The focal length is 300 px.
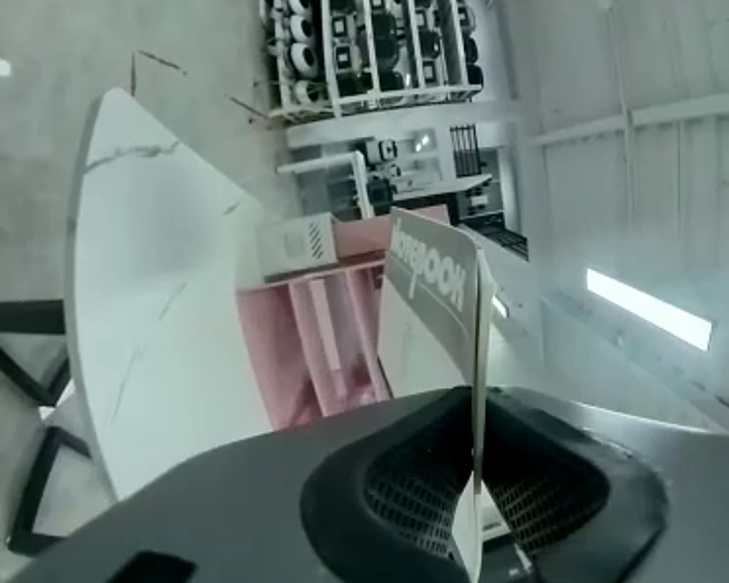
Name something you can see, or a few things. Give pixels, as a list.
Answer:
- notebook (437,279)

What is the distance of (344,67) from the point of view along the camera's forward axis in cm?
242.2

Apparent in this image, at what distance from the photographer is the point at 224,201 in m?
0.418

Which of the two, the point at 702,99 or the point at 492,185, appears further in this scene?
the point at 492,185

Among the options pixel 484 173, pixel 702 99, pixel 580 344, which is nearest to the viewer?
pixel 702 99

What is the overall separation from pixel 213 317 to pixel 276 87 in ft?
9.745

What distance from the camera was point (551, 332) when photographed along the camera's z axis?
3548 mm

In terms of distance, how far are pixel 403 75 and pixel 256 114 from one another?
55.42 inches

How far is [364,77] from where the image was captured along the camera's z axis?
96.02 inches

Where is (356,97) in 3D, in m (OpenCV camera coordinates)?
(-0.173, -1.742, 2.426)

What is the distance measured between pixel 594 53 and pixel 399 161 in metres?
3.267

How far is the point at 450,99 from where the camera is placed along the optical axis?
102.71 inches

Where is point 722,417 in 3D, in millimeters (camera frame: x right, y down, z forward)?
(2197, 1016, 996)

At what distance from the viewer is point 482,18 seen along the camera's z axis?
2632 millimetres

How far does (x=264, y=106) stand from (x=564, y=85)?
287.5 cm

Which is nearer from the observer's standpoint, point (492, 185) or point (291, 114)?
point (291, 114)

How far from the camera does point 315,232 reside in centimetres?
49.8

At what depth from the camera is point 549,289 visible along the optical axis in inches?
130.32
